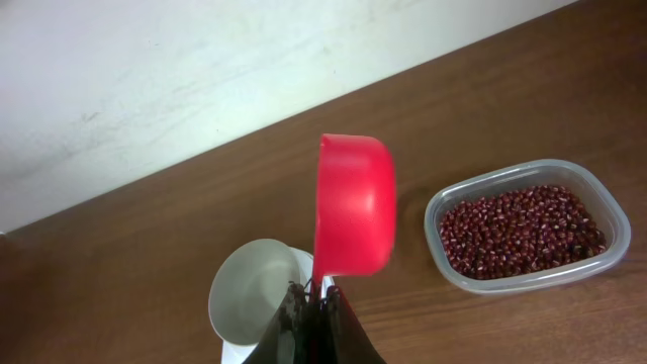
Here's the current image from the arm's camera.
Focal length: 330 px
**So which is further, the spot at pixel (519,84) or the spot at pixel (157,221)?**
I'd go with the spot at pixel (157,221).

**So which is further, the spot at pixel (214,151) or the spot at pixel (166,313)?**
I'd go with the spot at pixel (214,151).

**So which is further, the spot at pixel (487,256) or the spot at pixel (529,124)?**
I'd go with the spot at pixel (529,124).

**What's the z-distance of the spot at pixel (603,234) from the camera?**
I'd say 29.3 centimetres.

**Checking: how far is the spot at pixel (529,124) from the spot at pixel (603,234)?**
It's about 19.7 centimetres.

